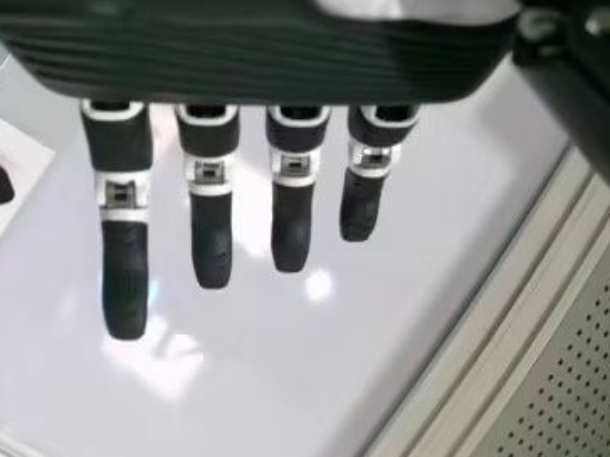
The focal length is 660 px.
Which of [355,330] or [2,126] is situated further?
[355,330]

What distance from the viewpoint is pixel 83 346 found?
0.61 meters

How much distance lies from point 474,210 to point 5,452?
0.56 meters

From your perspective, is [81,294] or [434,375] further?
[434,375]

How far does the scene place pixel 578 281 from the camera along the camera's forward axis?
759 millimetres

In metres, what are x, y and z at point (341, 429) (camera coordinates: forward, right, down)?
(0.716, 0.042, 0.222)

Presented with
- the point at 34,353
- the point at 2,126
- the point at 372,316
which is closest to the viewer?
the point at 2,126

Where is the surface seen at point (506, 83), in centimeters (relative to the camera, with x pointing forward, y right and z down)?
(71.9, 22.7, -16.3)

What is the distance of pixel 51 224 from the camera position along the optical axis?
0.58 metres

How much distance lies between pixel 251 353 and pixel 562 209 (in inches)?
15.47

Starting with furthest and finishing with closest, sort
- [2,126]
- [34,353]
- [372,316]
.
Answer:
[372,316]
[34,353]
[2,126]

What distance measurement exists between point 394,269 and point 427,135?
0.15m

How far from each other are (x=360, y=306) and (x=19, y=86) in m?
0.40

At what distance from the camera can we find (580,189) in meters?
0.75

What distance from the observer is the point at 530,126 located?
740 millimetres

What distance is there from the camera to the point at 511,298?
735 millimetres

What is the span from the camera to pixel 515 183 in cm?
74.1

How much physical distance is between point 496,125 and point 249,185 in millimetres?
292

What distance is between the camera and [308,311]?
2.234ft

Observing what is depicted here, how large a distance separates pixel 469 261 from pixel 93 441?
17.66 inches

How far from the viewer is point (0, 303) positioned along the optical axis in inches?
22.74

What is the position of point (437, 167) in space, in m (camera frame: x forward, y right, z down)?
(0.705, 0.142, -0.066)
